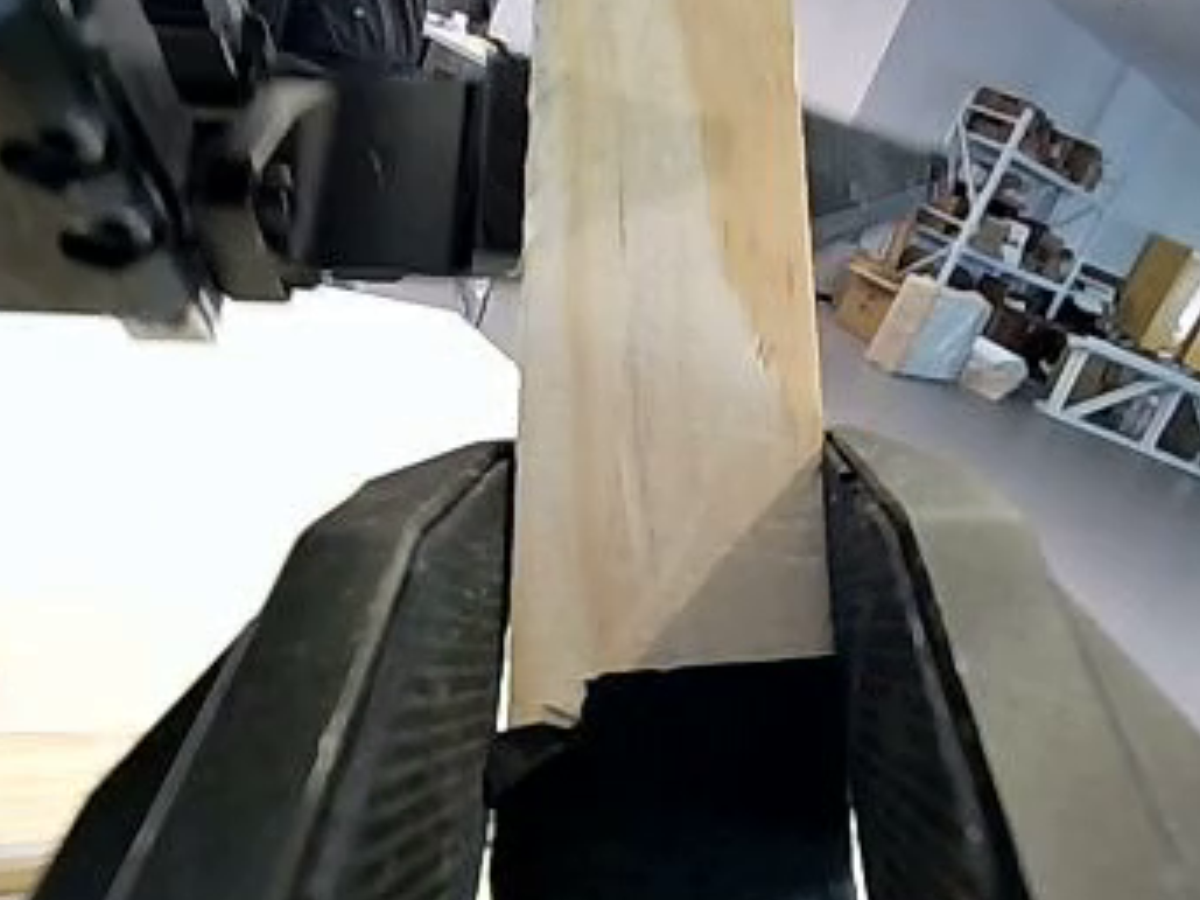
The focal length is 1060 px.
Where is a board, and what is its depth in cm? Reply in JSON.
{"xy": [673, 404], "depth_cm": 10.3}
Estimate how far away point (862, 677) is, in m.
0.085
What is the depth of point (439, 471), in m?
0.093
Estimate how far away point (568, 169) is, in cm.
11.1
